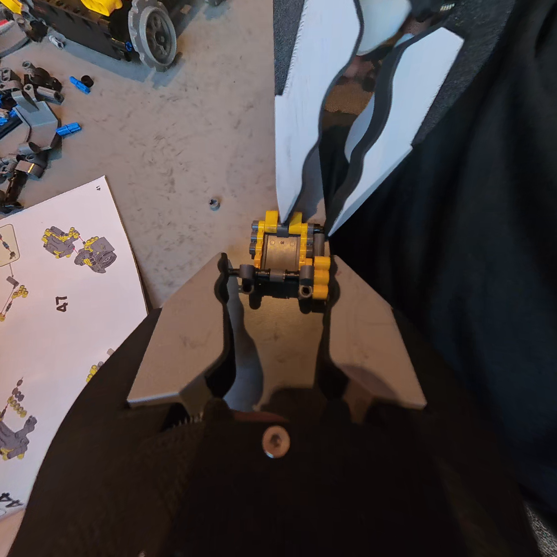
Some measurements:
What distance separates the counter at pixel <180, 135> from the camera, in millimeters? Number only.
178
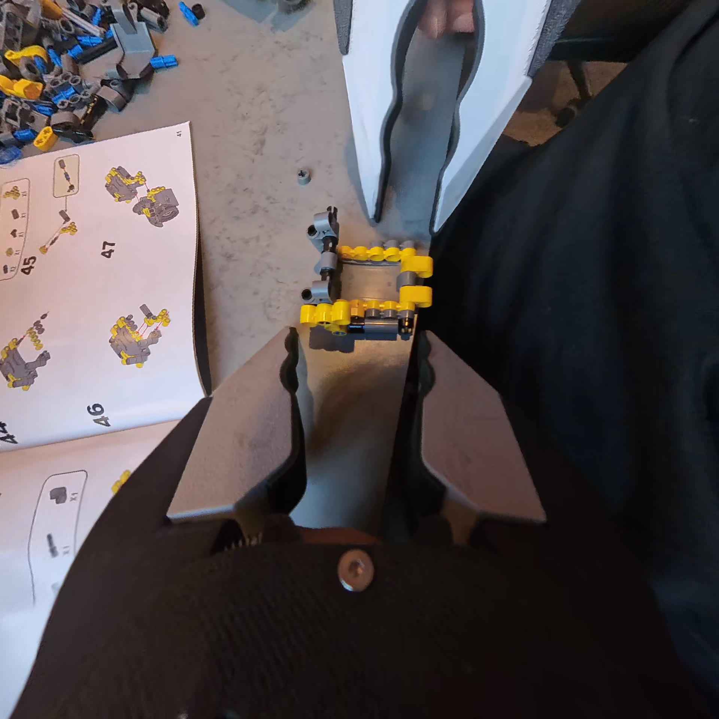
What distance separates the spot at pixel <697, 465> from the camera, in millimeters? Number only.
83
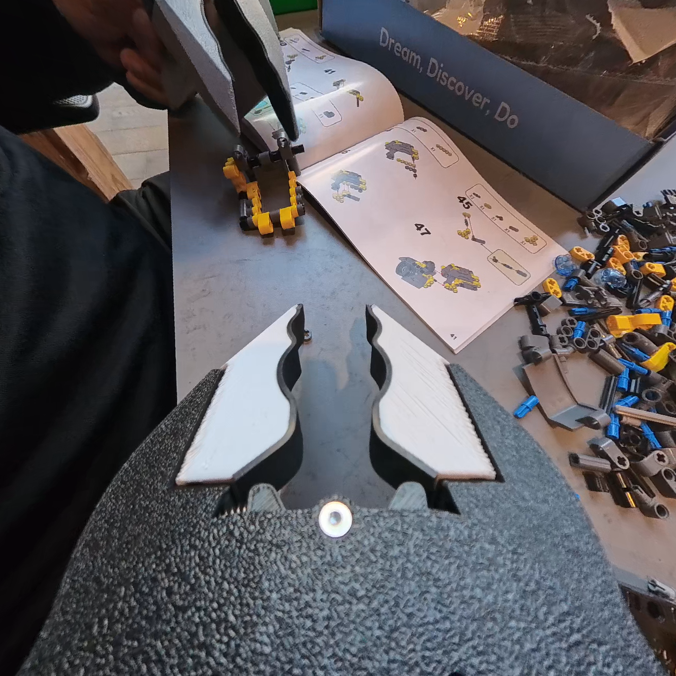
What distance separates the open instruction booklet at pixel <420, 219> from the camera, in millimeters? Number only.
210
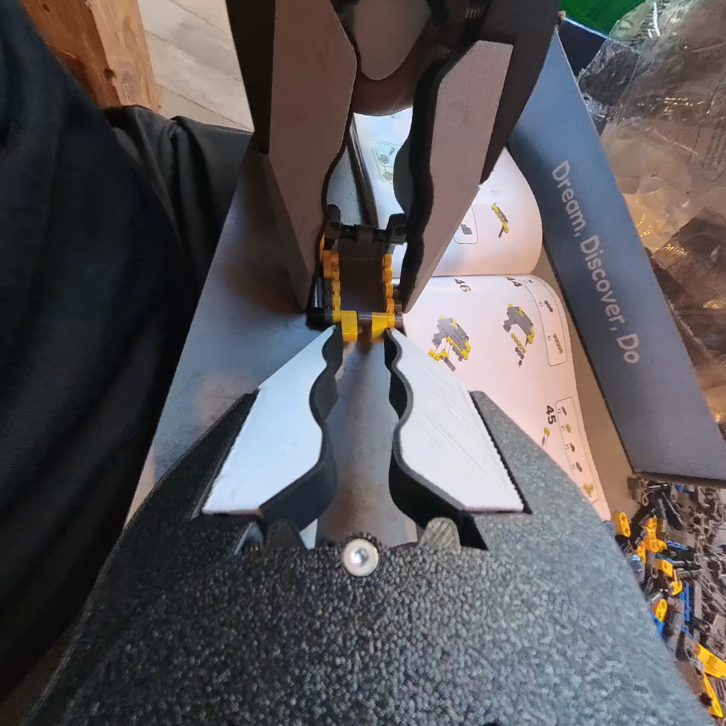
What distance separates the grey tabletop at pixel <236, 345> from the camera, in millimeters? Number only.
136
